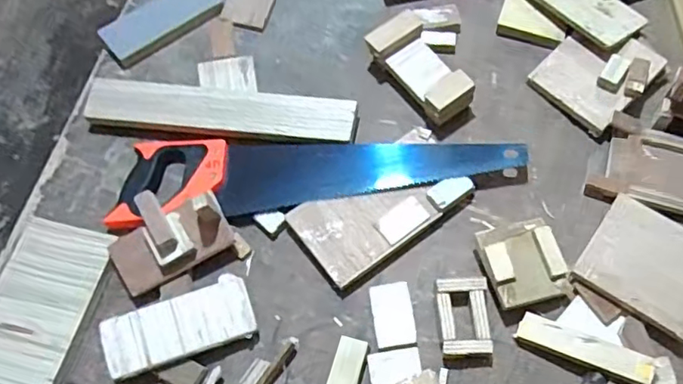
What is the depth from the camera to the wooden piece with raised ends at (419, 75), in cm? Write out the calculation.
Edges: (384, 22), (460, 114)
Actual size across the line of sight ~ 16.3 cm
Size in pixels = sqrt((460 - 384)**2 + (114 - 22)**2) = 119 px
Focal length ~ 560 px
Distance = focal length * actual size / size in pixels = 560 * 16.3 / 119 = 76.7 cm
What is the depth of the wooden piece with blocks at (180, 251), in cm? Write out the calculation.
Edges: (111, 261), (218, 203)
Actual size across the line of sight ~ 14.5 cm
Size in pixels = sqrt((218 - 111)**2 + (261 - 203)**2) = 122 px
Distance = focal length * actual size / size in pixels = 560 * 14.5 / 122 = 66.6 cm
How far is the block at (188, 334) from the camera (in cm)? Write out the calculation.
Edges: (102, 351), (250, 301)
Actual size across the line of sight ~ 18.1 cm
Size in pixels = sqrt((250 - 102)**2 + (351 - 301)**2) = 156 px
Distance = focal length * actual size / size in pixels = 560 * 18.1 / 156 = 65.0 cm
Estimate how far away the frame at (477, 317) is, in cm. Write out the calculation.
Edges: (459, 278), (468, 357)
Actual size across the line of sight ~ 9.4 cm
Size in pixels = sqrt((468 - 459)**2 + (357 - 278)**2) = 80 px
Distance = focal length * actual size / size in pixels = 560 * 9.4 / 80 = 65.8 cm
